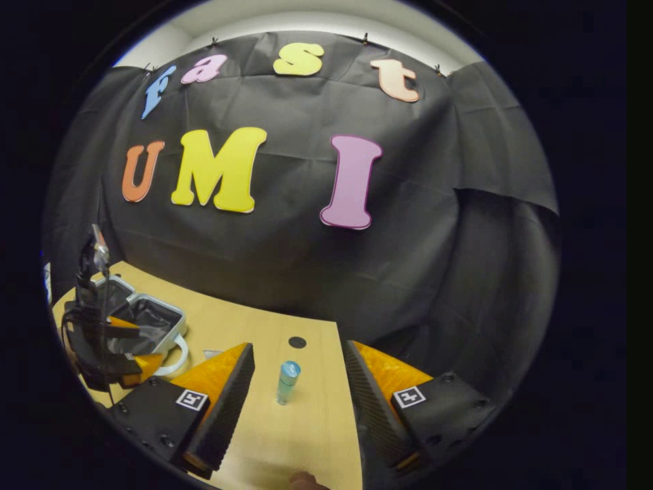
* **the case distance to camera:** 18.3 inches
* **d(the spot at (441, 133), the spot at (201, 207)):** 39.0 inches
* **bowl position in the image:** Not in view
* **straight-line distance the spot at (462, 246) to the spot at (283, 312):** 29.6 inches
